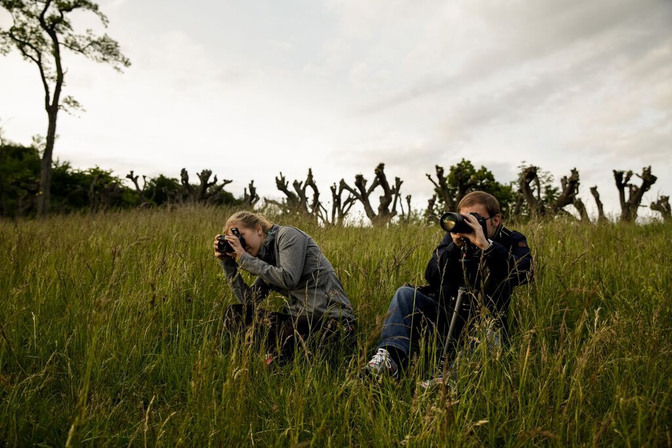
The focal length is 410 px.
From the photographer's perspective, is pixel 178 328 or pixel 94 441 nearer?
pixel 94 441

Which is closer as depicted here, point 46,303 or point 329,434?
point 329,434

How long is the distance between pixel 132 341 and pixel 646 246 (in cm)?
509

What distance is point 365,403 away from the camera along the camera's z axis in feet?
6.72

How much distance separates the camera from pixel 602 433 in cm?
172

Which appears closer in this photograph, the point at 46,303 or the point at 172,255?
the point at 46,303

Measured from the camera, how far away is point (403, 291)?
279cm

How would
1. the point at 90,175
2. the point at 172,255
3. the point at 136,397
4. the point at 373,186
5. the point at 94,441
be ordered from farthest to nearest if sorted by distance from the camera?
the point at 90,175, the point at 373,186, the point at 172,255, the point at 136,397, the point at 94,441

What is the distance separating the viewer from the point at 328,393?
6.62ft

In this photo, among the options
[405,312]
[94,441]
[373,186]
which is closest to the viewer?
[94,441]

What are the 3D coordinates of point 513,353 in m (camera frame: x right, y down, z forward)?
(0.93, 0.68, 2.14)

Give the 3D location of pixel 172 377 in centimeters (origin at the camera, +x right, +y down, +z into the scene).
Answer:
(-91, 86, 228)

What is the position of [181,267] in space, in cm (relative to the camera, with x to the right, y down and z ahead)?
(-142, 40, 377)

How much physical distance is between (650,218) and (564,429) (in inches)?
292

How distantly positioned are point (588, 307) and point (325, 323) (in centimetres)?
211

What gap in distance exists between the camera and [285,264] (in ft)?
9.61

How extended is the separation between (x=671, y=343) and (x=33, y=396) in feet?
11.0

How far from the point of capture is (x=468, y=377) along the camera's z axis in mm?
1941

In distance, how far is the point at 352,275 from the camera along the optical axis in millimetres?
3492

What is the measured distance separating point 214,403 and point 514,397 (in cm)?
130

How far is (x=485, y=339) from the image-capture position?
1.87m

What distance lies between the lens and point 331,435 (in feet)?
6.15

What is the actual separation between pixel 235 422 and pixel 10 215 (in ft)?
96.2
